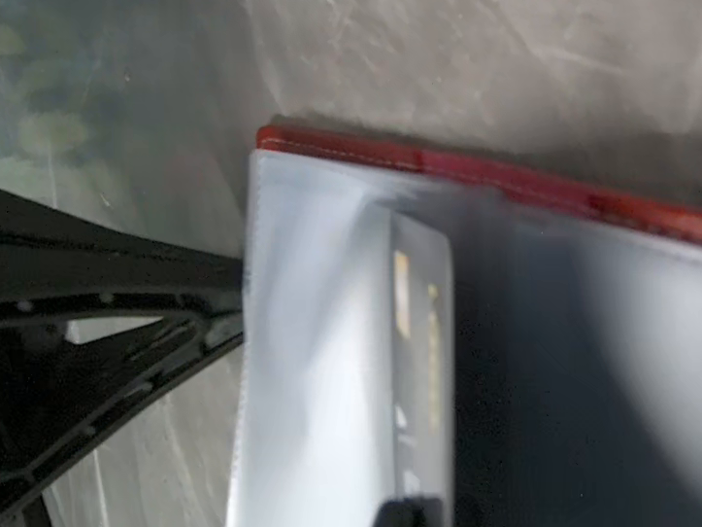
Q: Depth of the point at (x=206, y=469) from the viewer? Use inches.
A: That's 8.5 in.
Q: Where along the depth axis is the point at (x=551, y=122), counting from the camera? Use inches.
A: It's roughly 3.7 in from the lens.
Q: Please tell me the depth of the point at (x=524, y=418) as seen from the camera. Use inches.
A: Maybe 4.0 in.
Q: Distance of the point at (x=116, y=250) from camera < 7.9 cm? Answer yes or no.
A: No.
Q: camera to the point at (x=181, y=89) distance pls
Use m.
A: About 0.202 m.
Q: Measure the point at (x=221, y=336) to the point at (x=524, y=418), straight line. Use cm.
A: 8.8 cm
